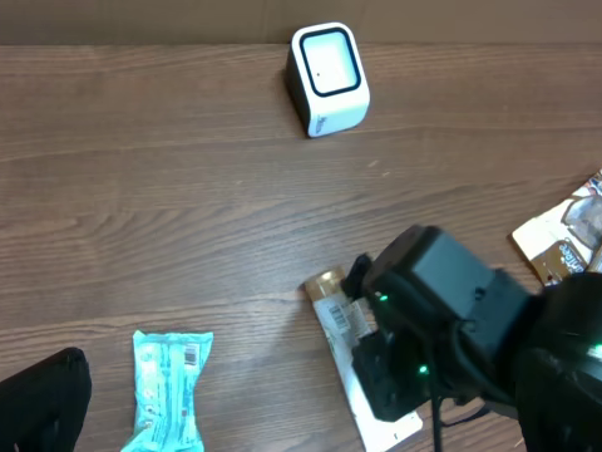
Measure the width of the white cube-shaped scanner from the image. Answer: Side to side, the width of the white cube-shaped scanner is about 10.1 cm.
Next, the distance between the packet at pixel (558, 239) and the white cube-shaped scanner at pixel (326, 82). Answer: distance from the packet at pixel (558, 239) to the white cube-shaped scanner at pixel (326, 82) is roughly 39.6 cm
